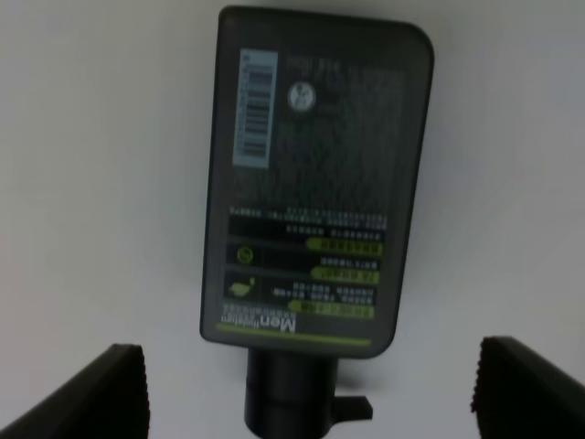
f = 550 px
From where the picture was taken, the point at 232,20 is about 6.3 inches away.
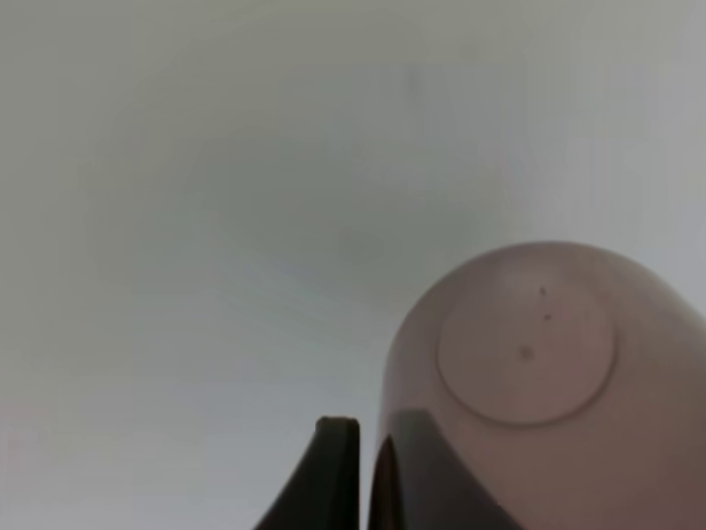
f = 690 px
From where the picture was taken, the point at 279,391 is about 8.4 inches away.
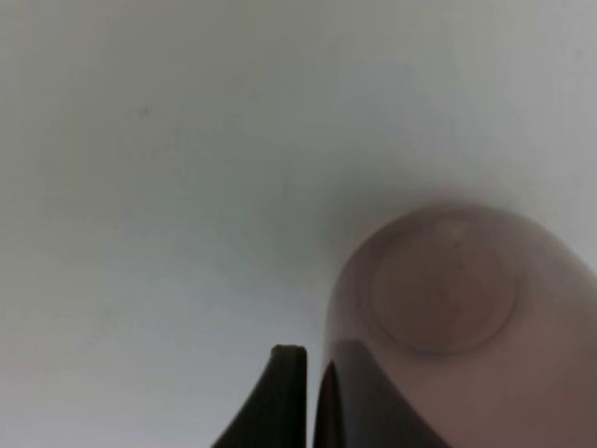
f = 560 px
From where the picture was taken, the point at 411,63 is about 5.2 inches away.
